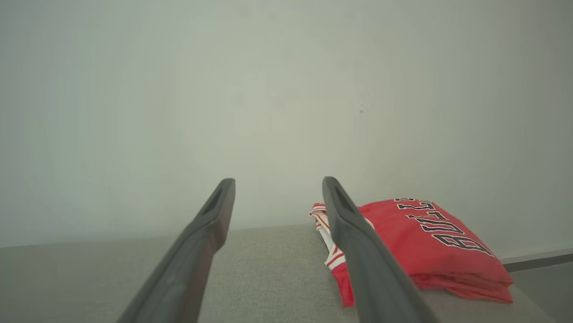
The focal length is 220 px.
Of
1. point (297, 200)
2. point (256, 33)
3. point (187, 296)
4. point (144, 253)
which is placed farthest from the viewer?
point (297, 200)

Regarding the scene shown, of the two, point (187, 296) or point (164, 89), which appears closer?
point (187, 296)

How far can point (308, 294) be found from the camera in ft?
0.909

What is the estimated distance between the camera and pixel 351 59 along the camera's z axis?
0.512 m

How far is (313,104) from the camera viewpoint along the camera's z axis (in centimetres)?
53.7

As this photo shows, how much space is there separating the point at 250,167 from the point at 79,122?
445 millimetres

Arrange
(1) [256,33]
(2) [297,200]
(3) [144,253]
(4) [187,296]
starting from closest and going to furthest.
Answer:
(4) [187,296], (3) [144,253], (1) [256,33], (2) [297,200]

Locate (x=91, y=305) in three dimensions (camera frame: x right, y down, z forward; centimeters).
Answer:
(-25.5, 16.5, 27.3)

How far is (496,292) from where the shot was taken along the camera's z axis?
249mm

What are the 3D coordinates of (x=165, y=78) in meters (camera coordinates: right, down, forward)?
(-0.289, -0.235, 0.514)

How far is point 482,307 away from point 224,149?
549mm

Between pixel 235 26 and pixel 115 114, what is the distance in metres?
0.361

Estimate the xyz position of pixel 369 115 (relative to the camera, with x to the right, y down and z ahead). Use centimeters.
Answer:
(20.4, -15.5, 54.7)

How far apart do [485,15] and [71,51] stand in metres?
0.977

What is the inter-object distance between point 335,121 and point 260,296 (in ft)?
1.399

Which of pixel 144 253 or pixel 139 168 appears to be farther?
pixel 139 168

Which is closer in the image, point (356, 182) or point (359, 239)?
point (359, 239)

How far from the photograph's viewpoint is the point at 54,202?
0.585m

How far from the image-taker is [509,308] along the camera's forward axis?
0.791 ft

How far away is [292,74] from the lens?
51.8cm

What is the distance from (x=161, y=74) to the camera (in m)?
0.511

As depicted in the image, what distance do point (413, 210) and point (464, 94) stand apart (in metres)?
0.409

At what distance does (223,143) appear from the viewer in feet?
1.827
